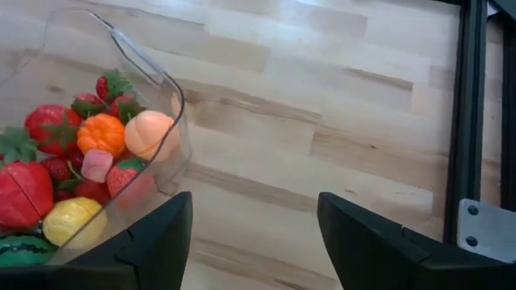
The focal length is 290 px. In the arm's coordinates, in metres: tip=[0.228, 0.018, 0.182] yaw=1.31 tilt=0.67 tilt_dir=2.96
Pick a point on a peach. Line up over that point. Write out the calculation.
Peach: pixel (148, 133)
Spot straight below the gripper: (258, 231)
Error right in the image: about -0.107 m
Error up in the image: about 0.092 m
Image right, in the arm's axes = (cos(yaw), sin(yaw)) = (cos(1.31), sin(1.31)) = (0.258, 0.966)
Image up, in the arm's axes = (-sin(yaw), cos(yaw)) = (-0.966, 0.258)
Move = error right * image right + error up * image up = -0.107 * (0.258, 0.966) + 0.092 * (-0.966, 0.258) = (-0.116, -0.080) m
Target = tip + move = (0.228, 0.018) + (-0.116, -0.080) = (0.112, -0.062) m
Distance to move = sqrt((-0.116)^2 + (-0.080)^2) = 0.141 m
Lined up before moving (within 0.02 m)? 0.141 >= 0.02, so no
